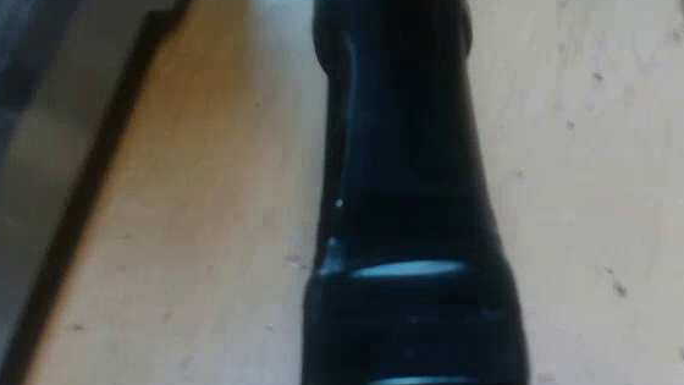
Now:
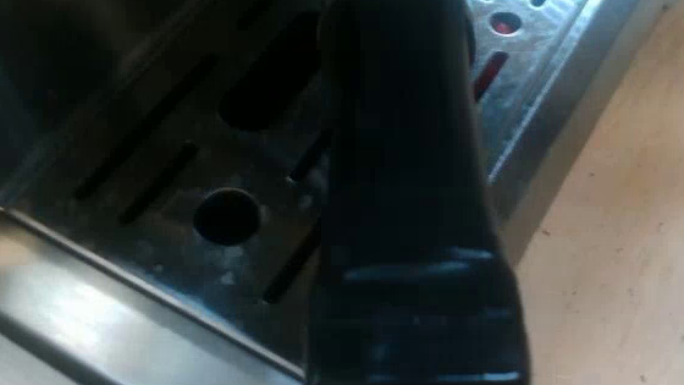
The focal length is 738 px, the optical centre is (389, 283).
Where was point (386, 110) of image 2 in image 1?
moved
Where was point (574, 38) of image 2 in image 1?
out of view
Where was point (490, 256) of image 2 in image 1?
moved
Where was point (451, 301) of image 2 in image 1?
moved
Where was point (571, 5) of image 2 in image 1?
out of view
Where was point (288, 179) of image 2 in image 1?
out of view
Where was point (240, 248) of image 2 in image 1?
out of view
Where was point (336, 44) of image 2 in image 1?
moved
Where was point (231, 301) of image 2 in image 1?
out of view
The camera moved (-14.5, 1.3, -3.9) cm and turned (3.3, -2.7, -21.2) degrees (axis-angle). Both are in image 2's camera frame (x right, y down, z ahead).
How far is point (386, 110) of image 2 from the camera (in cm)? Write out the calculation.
Match in image 1: it moved, so can't triangulate
Estimated depth ≈ 10.3 cm
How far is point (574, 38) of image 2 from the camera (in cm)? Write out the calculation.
Match in image 1: out of view, so can't triangulate
Estimated depth ≈ 24.5 cm
